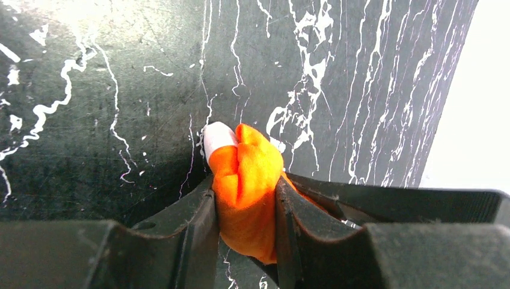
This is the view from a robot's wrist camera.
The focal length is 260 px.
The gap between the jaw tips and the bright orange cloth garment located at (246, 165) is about 33 millimetres.
